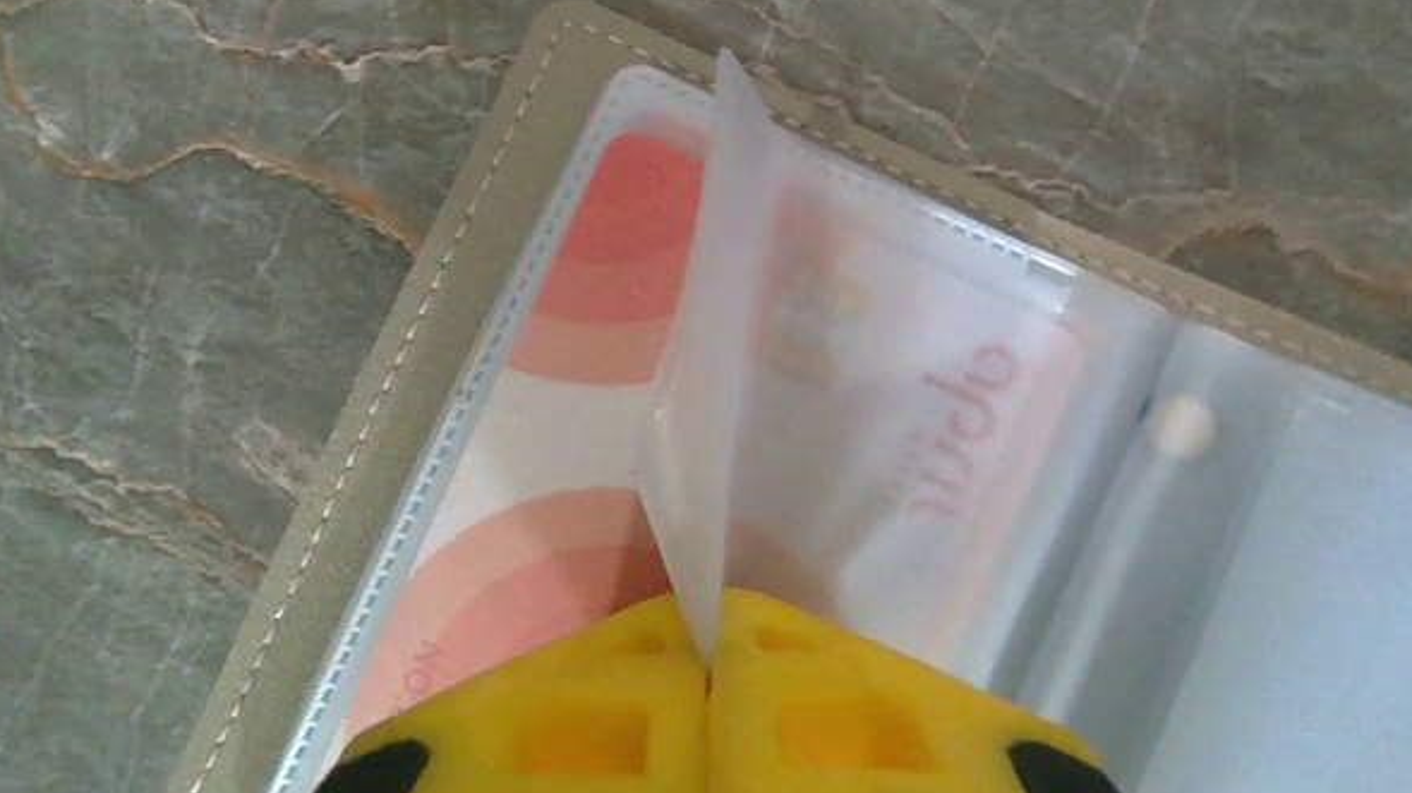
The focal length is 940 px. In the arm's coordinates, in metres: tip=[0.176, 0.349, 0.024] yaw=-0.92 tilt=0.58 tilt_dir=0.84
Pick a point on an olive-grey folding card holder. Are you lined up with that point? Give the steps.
Olive-grey folding card holder: at (394, 442)
Spot straight below the gripper: (728, 617)
Error right in the picture ≈ -0.038 m
Error up in the picture ≈ 0.019 m
Picture right, in the arm's axes = (cos(yaw), sin(yaw)) = (cos(-0.92), sin(-0.92)) = (0.606, -0.796)
Picture up, in the arm's axes = (-sin(yaw), cos(yaw)) = (0.796, 0.606)
Move = error right × picture right + error up × picture up = -0.038 × (0.606, -0.796) + 0.019 × (0.796, 0.606) = (-0.008, 0.042) m
Goal = tip + move = (0.176, 0.349) + (-0.008, 0.042) = (0.168, 0.391) m
Distance to move = √((-0.008)² + 0.042²) = 0.043 m
Lined up (within 0.02 m)? 0.043 ≥ 0.02, so no
